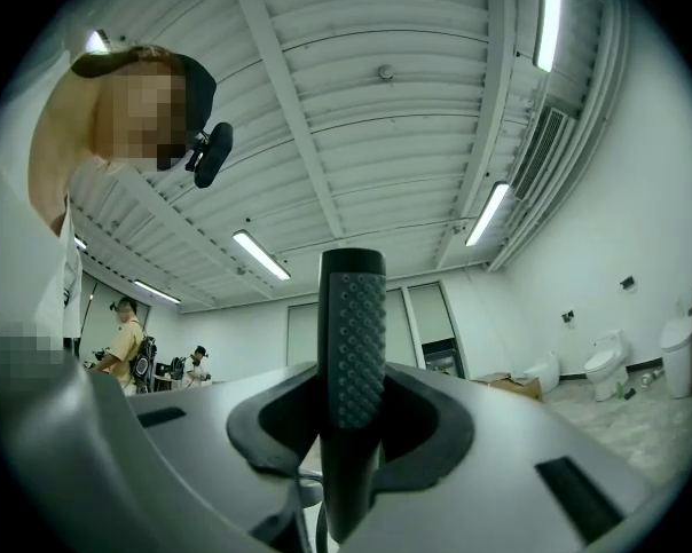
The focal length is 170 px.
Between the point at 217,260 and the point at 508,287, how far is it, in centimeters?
539
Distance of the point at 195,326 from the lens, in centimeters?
403
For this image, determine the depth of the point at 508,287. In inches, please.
111
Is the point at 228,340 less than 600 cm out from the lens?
yes
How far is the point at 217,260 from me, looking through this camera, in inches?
90
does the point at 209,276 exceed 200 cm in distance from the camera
yes
